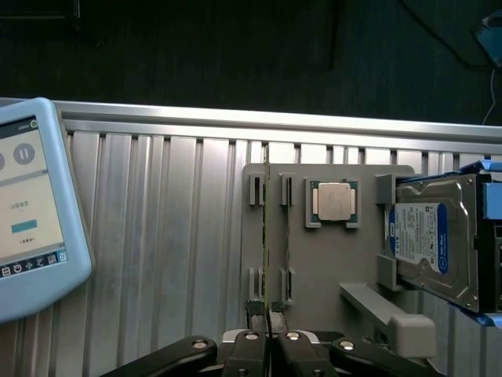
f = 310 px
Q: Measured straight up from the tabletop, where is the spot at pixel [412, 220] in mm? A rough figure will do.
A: 68 mm
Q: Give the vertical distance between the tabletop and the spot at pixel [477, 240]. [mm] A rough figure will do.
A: 148 mm
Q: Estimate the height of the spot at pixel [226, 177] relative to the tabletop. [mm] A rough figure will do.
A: 0 mm
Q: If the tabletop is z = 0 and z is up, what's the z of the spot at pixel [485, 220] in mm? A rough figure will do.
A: 149 mm
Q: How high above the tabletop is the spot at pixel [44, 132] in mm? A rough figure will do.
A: 42 mm
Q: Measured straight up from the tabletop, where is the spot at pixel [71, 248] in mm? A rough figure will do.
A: 41 mm
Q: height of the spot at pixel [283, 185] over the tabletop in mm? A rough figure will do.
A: 22 mm
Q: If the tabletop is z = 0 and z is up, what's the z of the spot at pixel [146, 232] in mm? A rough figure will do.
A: 0 mm
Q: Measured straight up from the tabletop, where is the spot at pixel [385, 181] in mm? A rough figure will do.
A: 26 mm
